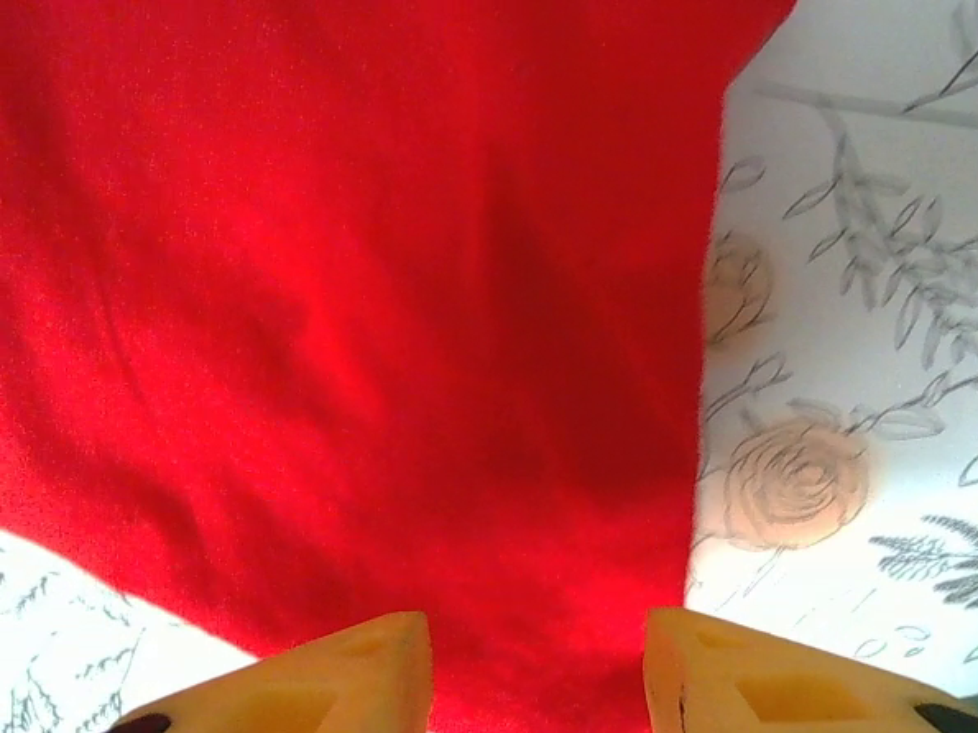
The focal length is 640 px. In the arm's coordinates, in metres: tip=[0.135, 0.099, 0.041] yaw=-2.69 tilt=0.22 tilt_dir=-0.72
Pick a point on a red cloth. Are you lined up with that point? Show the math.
Red cloth: pixel (352, 263)
Spot straight below the gripper: (550, 540)
Error right in the picture: about -0.033 m
Error up in the picture: about 0.053 m
Picture right, in the arm's axes = (cos(yaw), sin(yaw)) = (cos(-2.69), sin(-2.69)) = (-0.900, -0.436)
Picture up, in the arm's axes = (-sin(yaw), cos(yaw)) = (0.436, -0.900)
Move = error right * picture right + error up * picture up = -0.033 * (-0.900, -0.436) + 0.053 * (0.436, -0.900) = (0.053, -0.033) m
New position = tip + move = (0.135, 0.099) + (0.053, -0.033) = (0.188, 0.066) m
Length of the move = sqrt(0.053^2 + (-0.033)^2) = 0.062 m
Lined up (within 0.02 m)? 0.062 >= 0.02, so no
